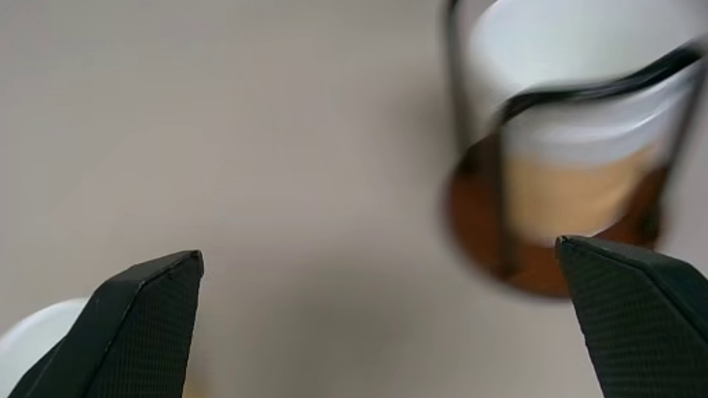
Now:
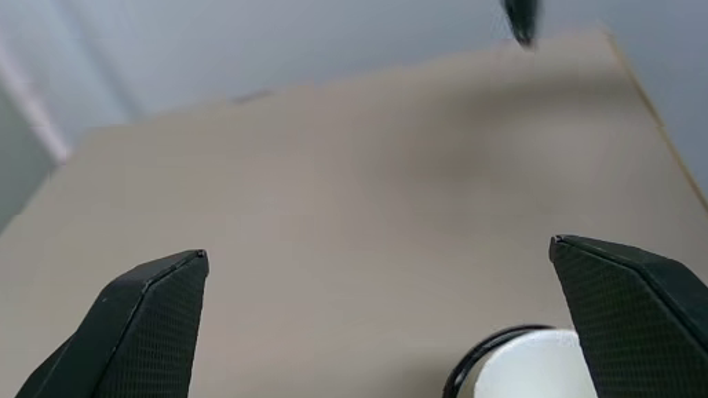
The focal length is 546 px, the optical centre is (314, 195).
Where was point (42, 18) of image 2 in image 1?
out of view
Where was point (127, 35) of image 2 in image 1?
out of view
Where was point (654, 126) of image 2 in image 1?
out of view
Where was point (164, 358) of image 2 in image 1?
on the gripper
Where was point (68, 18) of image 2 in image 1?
out of view
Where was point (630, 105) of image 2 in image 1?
out of view
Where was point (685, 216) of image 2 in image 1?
out of view
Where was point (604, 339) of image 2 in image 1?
on the gripper
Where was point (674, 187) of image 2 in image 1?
out of view
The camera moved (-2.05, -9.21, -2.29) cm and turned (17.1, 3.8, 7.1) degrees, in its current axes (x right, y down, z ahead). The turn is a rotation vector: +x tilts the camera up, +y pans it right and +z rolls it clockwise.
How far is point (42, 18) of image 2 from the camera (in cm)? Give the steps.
Same point in image 1: out of view, so can't triangulate
Estimated depth ~ 89.1 cm
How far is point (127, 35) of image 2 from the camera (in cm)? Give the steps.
Same point in image 1: out of view, so can't triangulate
Estimated depth ~ 88.8 cm
